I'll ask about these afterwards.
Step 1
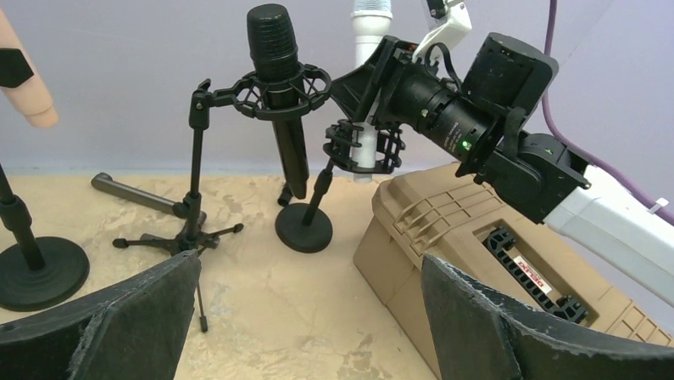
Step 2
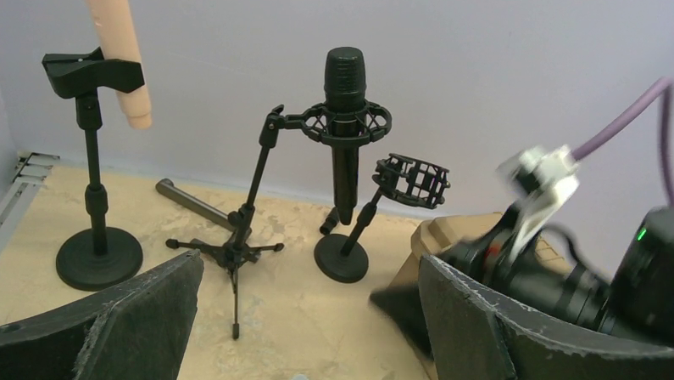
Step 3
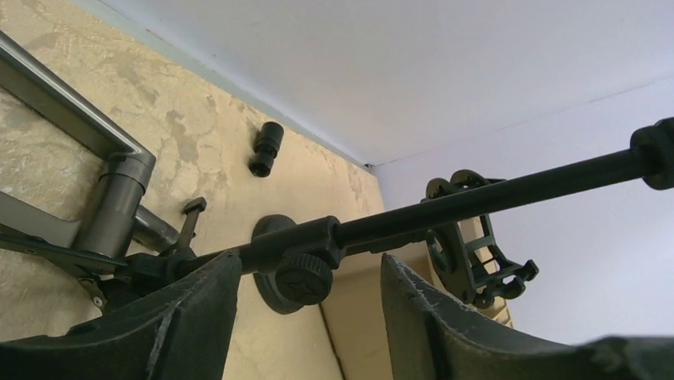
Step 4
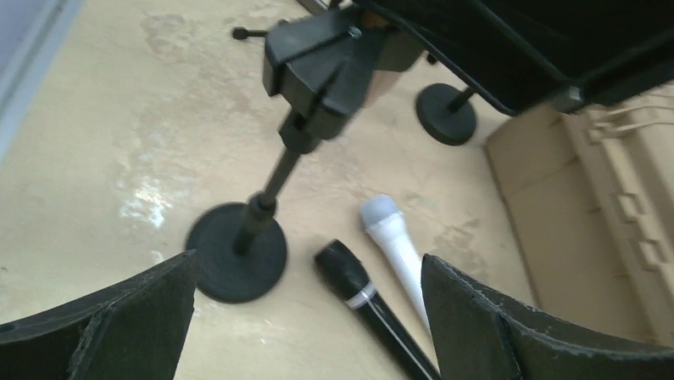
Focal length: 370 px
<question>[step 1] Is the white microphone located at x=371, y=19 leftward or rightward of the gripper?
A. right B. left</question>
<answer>A</answer>
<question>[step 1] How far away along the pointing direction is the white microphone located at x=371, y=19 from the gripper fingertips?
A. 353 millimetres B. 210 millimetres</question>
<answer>A</answer>
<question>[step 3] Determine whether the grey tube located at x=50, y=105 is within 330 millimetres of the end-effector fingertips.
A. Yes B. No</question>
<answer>A</answer>
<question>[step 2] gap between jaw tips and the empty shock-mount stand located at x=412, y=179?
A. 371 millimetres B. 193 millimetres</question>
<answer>A</answer>
